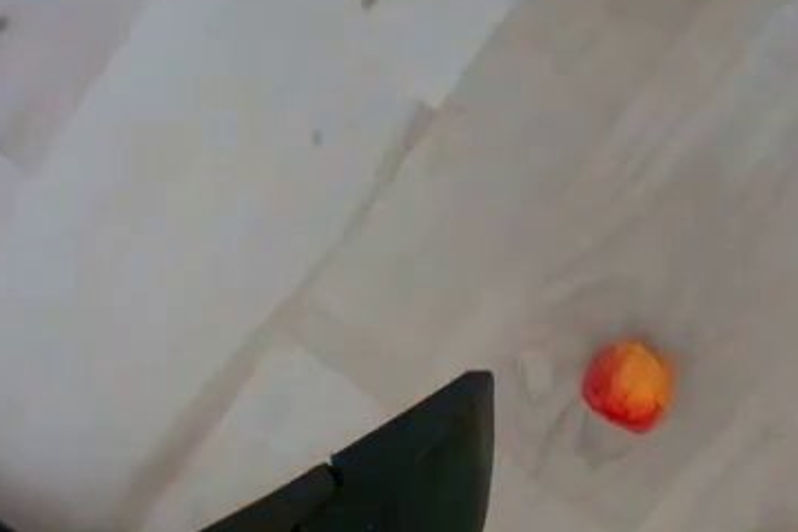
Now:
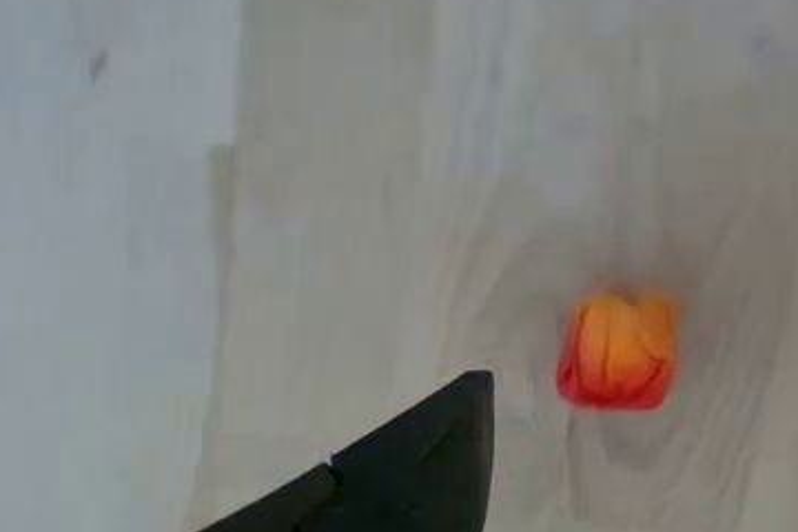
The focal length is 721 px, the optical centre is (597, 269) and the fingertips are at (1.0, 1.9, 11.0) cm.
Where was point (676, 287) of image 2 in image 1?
[682, 360]
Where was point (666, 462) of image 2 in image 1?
[613, 466]
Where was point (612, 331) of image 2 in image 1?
[642, 374]
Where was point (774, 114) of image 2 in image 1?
[796, 288]
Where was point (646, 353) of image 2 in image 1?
[654, 397]
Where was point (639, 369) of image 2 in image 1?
[645, 405]
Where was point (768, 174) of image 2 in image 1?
[772, 320]
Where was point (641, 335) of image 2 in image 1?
[656, 384]
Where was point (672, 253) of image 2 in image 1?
[689, 338]
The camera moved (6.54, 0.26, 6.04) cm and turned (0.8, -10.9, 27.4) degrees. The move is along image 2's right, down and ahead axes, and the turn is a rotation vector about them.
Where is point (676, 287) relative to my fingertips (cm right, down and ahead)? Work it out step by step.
Match in image 1: (682, 360)
Lens distortion: small
With the camera's turn undone = (682, 360) rotated by (-0.8, 10.9, -27.4) degrees = (858, 289)
Shift in x = 858 - 676 = 182 px
Pixels from centre = 858 - 597 = 261 px
Depth = (focal length * move right - pixels from centre * move ahead) / shift = (721 * 6.54 - 261 * 6.04) / 182 = (4715.34 - 1576.44) / 182 = 3138.9 / 182 = 17.2 cm
Right of the camera = (x - centre x) * depth / focal length = (676 - 597) * 17.2 / 721 = 1.9 cm
Down from the camera = (y - centre y) * depth / focal length = (287 - 269) * 17.2 / 721 = 0.4 cm
From the fingertips = (right, down, depth) - fingertips = (1.9, 0.4, 17.2) - (1.0, 1.9, 11.0) = (0.9, -1.5, 6.2) cm
If I closed now, would that point be between the fingertips? no
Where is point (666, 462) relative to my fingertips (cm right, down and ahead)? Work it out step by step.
Match in image 1: (613, 466)
Lens distortion: small
With the camera's turn undone = (613, 466) rotated by (-0.8, 10.9, -27.4) degrees = (844, 420)
Shift in x = 844 - 666 = 178 px
Pixels from centre = 844 - 597 = 247 px
Depth = (focal length * move right - pixels from centre * move ahead) / shift = (721 * 6.54 - 247 * 6.04) / 178 = (4715.34 - 1491.88) / 178 = 3223.46 / 178 = 18.1 cm
Right of the camera = (x - centre x) * depth / focal length = (666 - 597) * 18.1 / 721 = 1.7 cm
Down from the camera = (y - centre y) * depth / focal length = (462 - 269) * 18.1 / 721 = 4.8 cm
From the fingertips = (right, down, depth) - fingertips = (1.7, 4.8, 18.1) - (1.0, 1.9, 11.0) = (0.7, 2.9, 7.1) cm
If I closed now, would that point be between the fingertips? no
